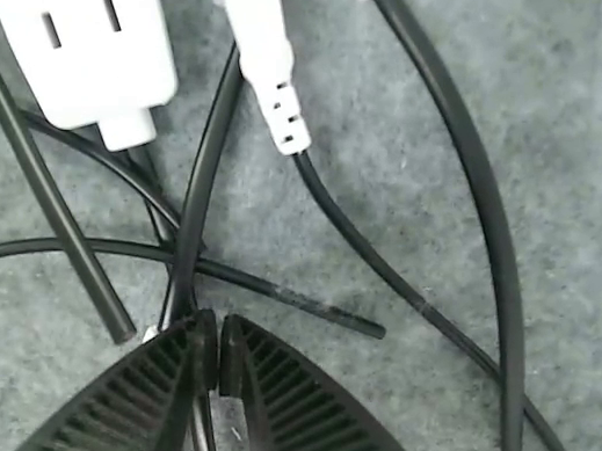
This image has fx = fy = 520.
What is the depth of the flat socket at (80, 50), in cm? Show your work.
Real size ≈ 2.9 cm
Edge pixels: (19, 66), (166, 29)
Size in pixels = sqrt((166 - 19)^2 + (66 - 29)^2) = 152 px
Depth = focal length * real size / size in pixels = 520 * 2.9 / 152 = 9.9 cm
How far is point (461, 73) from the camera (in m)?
0.127
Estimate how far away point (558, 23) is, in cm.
12.7
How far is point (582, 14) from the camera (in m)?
0.127
